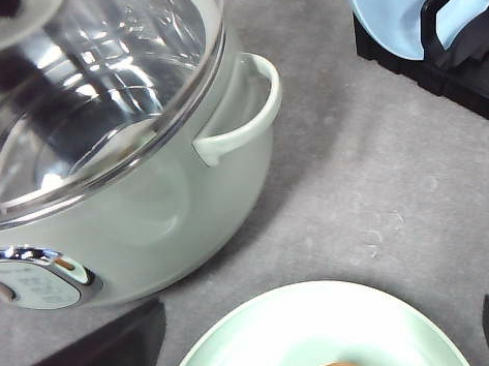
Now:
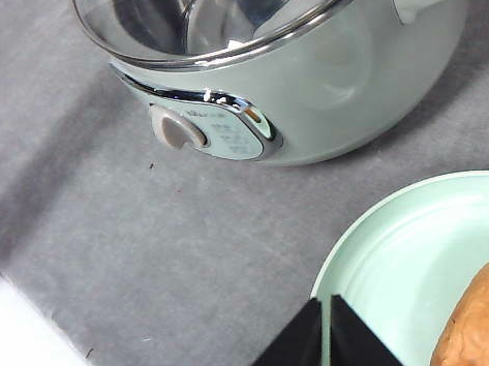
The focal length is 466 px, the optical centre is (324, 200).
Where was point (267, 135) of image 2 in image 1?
[83, 281]
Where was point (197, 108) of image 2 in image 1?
[0, 265]
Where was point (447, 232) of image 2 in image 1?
[280, 345]
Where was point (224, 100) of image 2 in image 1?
[31, 255]
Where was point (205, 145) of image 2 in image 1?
[13, 299]
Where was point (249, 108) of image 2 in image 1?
[60, 257]
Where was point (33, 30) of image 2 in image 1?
out of view
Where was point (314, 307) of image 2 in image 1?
on the gripper
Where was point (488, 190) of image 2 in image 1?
[309, 300]
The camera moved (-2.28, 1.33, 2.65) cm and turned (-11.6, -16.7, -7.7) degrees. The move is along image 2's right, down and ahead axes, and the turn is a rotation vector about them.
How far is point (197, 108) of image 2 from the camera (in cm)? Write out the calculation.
Same point in image 1: (0, 265)
Lens distortion: small
Corrected for the turn = (0, 265) rotated by (11.6, 16.7, 7.7) degrees = (172, 138)
Shift in y = 138 - 108 = 30 px
Pixels from centre = 138 - 200 = -62 px
Depth = (focal length * move down - pixels from centre * move ahead) / shift = (466 * 1.33 - (-62) * 2.65) / 30 = (619.78 - (-164.3)) / 30 = 784.08 / 30 = 26.1 cm
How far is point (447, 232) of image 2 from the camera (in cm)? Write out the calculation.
Same point in image 1: (280, 345)
Lens distortion: small
Corrected for the turn = (280, 345) rotated by (11.6, 16.7, 7.7) degrees = (404, 249)
Shift in x = 404 - 447 = -43 px
Pixels from centre = 404 - 324 = 80 px
Depth = (focal length * move right - pixels from centre * move ahead) / shift = (466 * (-2.28) - 80 * 2.65) / (-43) = (-1062.48 - 212) / (-43) = -1274.48 / (-43) = 29.6 cm
